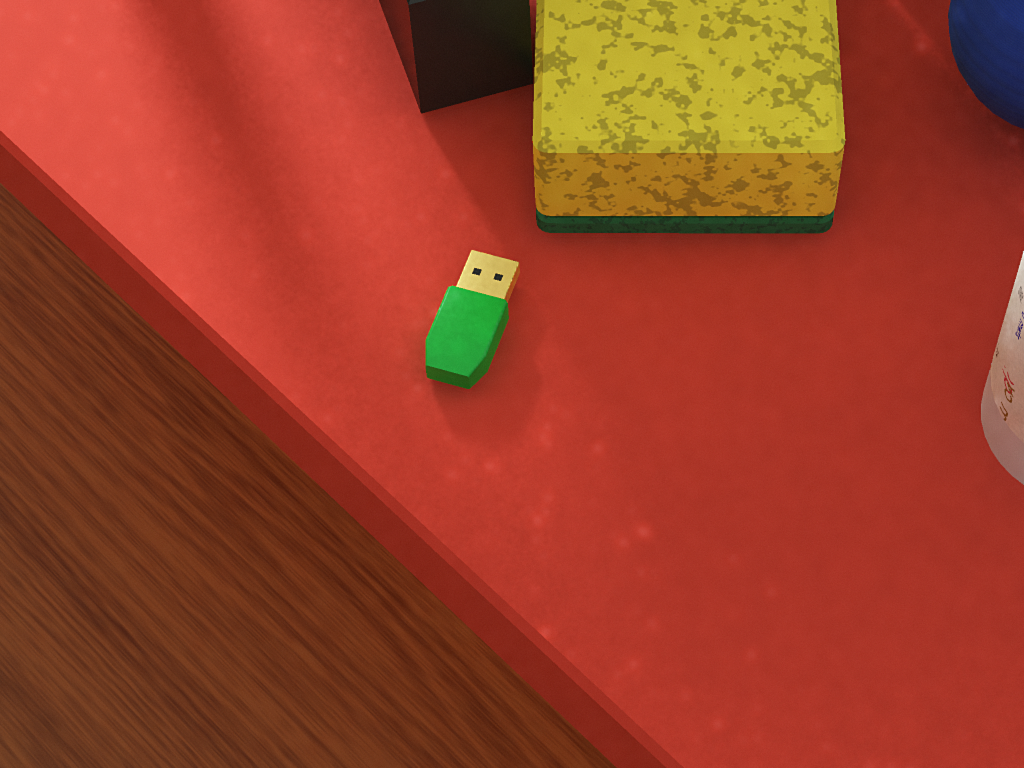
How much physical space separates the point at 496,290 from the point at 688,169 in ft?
0.172

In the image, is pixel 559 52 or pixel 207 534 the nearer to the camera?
pixel 559 52

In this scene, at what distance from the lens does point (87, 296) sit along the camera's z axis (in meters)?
1.275

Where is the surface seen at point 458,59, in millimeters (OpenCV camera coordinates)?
(-13, -79, 520)

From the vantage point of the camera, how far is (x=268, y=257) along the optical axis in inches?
20.18

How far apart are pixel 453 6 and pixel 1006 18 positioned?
127 millimetres

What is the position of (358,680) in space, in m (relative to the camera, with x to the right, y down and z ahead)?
(-0.082, 0.158, 1.139)

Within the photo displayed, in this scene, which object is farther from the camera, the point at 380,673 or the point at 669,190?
the point at 380,673

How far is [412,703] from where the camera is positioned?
3.711 ft

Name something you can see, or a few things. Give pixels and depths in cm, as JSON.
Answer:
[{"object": "plug", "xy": [471, 321], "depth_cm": 49.1}]

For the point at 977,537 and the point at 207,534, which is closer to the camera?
the point at 977,537

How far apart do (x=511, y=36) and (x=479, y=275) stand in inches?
2.45

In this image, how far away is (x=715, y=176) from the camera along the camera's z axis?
1.612 ft

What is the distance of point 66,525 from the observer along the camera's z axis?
1.195 m

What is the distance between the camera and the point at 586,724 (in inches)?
18.43

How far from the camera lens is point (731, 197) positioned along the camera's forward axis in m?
0.498

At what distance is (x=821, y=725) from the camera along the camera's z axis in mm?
445

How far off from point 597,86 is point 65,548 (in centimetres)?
76.1
